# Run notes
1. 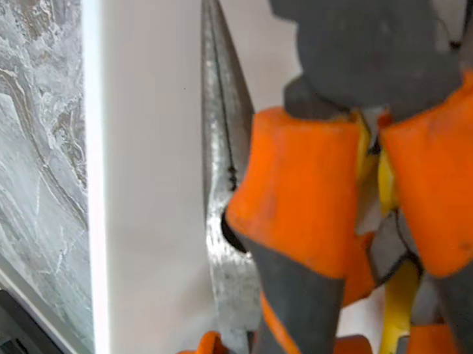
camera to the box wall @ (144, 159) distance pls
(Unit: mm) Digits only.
96
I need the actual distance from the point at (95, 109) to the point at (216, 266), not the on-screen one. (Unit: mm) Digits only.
38
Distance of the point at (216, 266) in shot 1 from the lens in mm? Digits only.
94
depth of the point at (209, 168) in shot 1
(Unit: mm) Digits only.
90
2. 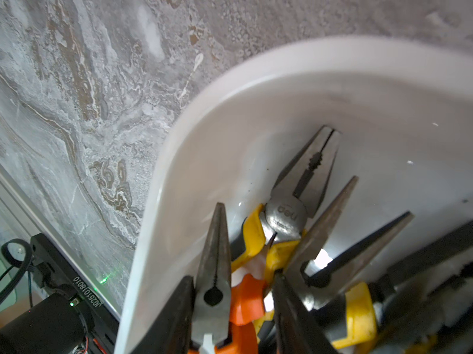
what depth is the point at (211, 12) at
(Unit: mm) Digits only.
107
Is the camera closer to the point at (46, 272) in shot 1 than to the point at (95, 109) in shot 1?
Nope.
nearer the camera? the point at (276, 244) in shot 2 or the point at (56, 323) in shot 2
point at (276, 244) in shot 2
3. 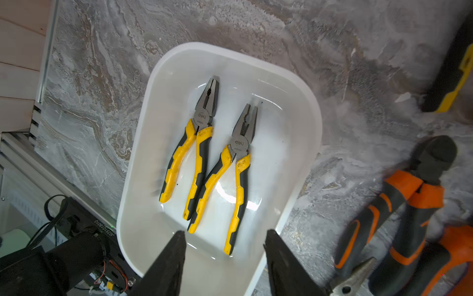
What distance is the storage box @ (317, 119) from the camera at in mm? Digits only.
126
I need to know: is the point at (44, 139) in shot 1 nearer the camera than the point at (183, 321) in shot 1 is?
Nope.
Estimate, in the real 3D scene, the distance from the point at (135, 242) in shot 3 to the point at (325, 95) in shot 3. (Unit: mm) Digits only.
258
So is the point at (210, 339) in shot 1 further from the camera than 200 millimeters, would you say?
Nope.
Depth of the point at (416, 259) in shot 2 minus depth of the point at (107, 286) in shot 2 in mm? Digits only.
-132
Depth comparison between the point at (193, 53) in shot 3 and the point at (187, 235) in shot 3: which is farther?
point at (187, 235) in shot 3
